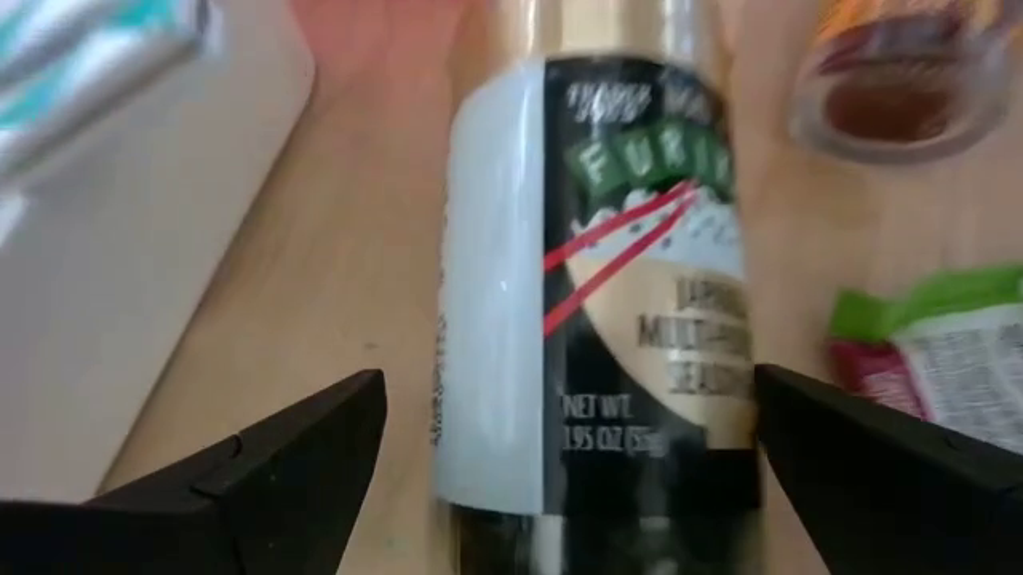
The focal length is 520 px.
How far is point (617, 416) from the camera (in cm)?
6.9
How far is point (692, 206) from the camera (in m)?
0.080
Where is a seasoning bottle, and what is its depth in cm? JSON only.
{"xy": [595, 457], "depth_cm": 6.8}
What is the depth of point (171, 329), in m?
0.133
